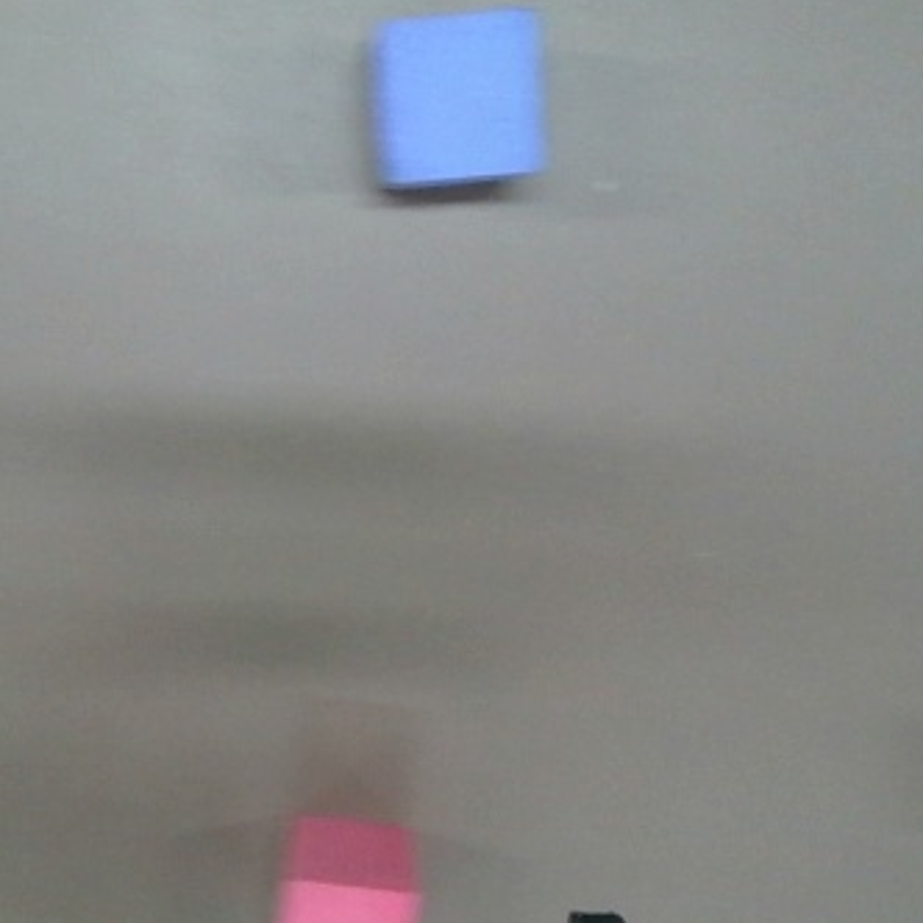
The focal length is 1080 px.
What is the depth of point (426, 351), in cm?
49.2
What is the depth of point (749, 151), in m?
0.469
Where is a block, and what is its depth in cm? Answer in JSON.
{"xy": [457, 79], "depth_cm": 40.6}
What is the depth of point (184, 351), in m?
0.490
